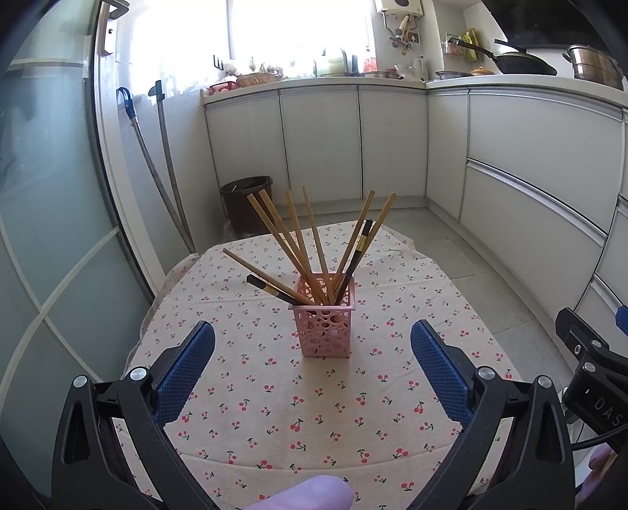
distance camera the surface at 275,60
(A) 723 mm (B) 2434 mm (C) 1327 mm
C
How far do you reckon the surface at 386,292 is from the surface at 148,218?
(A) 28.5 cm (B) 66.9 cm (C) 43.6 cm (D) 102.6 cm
B
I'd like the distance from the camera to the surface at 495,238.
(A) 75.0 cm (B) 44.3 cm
A
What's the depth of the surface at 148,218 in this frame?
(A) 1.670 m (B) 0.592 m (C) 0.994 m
B
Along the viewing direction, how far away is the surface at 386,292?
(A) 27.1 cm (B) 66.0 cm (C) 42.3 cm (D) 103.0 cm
C
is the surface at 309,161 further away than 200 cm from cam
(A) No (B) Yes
A
